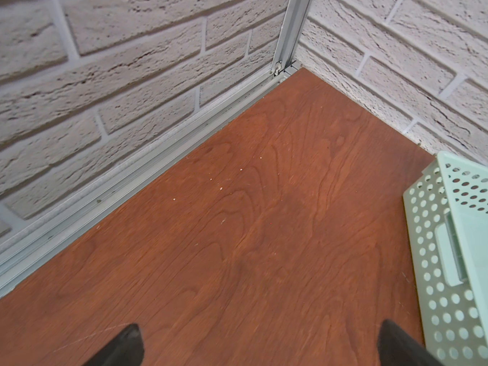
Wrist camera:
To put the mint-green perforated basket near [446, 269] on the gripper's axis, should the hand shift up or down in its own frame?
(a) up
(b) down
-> b
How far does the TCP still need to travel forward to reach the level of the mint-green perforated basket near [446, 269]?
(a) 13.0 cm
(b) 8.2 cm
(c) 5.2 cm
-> a
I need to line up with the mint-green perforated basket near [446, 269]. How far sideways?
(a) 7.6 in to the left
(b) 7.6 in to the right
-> b
